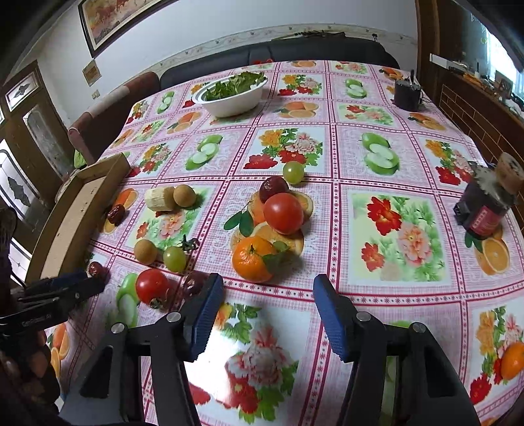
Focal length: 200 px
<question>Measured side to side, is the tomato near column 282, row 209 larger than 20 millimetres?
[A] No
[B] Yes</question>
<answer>B</answer>
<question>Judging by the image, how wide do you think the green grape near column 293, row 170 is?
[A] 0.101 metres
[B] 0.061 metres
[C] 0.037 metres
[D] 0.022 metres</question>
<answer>D</answer>
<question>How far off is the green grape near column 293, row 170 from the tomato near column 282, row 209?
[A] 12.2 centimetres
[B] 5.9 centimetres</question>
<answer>B</answer>
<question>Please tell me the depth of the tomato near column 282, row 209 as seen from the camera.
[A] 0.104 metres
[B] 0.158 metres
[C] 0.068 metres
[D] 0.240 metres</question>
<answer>B</answer>
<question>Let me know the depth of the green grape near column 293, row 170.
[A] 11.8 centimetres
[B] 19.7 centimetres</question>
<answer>B</answer>
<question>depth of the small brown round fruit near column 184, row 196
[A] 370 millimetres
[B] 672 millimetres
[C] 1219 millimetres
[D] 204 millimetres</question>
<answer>D</answer>
